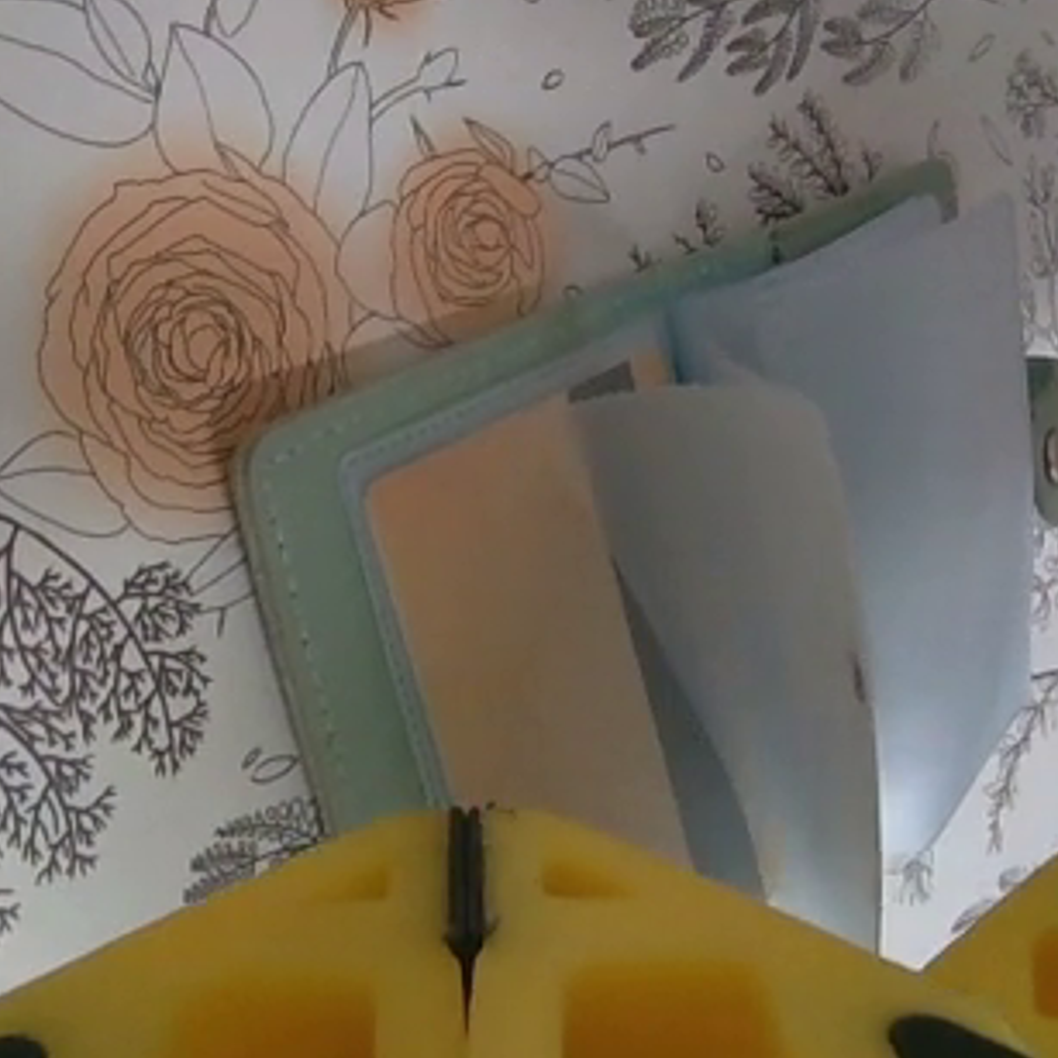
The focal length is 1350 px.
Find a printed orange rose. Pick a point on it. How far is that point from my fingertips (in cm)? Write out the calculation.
Where the fingertips would meet: at (464, 876), depth ≈ 9.4 cm
Printed orange rose: at (201, 304), depth ≈ 15.0 cm
Forward = object depth - fingertip depth = 15.0 - 9.4 = 5.6 cm
Right of the fingertips ≈ -2.8 cm
Down from the fingertips ≈ -4.3 cm
Total distance = √(forward² + right² + down²) = √(5.6² + (-2.8)² + (-4.3)²) = 7.6 cm
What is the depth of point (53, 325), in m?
0.139
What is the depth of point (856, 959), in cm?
6.8
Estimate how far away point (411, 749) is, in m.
0.160
